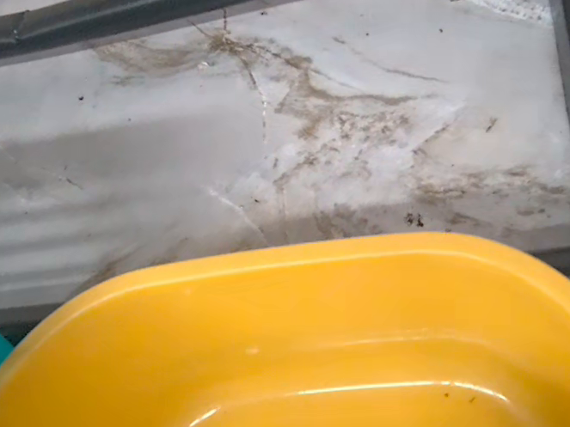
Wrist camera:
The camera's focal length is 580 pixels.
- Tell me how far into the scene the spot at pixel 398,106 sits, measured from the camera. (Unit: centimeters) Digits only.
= 23.9
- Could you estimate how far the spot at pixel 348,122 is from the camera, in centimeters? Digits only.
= 24.5
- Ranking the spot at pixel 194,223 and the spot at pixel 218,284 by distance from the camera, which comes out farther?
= spot at pixel 194,223
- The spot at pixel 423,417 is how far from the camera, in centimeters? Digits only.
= 16.9
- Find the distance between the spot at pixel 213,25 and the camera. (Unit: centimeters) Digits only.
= 30.7
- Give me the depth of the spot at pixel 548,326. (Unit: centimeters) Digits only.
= 12.5
